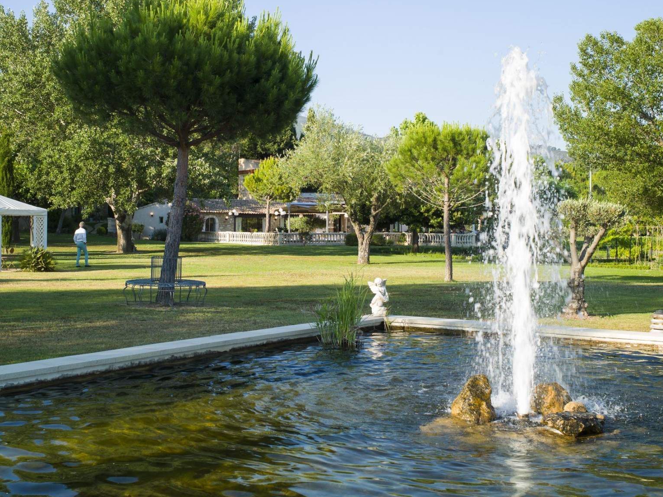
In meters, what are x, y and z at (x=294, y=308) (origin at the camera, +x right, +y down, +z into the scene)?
(-0.75, 1.20, 14.97)

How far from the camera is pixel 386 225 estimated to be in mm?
55338

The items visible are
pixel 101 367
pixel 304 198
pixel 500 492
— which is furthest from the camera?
pixel 304 198

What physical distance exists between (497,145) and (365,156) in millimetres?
23907

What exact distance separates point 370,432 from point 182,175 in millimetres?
10176

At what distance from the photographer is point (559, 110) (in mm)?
32011

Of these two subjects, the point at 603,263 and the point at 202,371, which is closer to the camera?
the point at 202,371

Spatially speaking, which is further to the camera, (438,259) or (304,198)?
(304,198)

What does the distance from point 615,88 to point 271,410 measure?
25988 mm

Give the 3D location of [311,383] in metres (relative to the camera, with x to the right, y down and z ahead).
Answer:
(-0.24, 1.55, 8.66)

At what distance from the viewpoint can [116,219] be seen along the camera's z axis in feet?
123

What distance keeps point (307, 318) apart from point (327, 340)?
2.20 m

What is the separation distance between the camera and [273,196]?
61.2 meters

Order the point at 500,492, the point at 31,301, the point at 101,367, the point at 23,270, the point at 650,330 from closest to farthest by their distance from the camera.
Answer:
the point at 500,492 → the point at 101,367 → the point at 650,330 → the point at 31,301 → the point at 23,270

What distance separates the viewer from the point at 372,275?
2668 centimetres

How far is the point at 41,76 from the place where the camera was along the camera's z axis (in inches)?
1365

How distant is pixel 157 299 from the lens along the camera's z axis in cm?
1531

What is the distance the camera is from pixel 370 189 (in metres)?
33.8

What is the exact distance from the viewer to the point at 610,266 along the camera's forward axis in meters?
35.1

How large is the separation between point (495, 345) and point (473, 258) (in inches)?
1158

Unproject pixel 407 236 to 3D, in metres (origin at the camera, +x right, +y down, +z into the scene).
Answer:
(5.23, -0.84, 52.51)

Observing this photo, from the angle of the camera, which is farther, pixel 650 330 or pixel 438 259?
pixel 438 259

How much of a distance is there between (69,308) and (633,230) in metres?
33.1
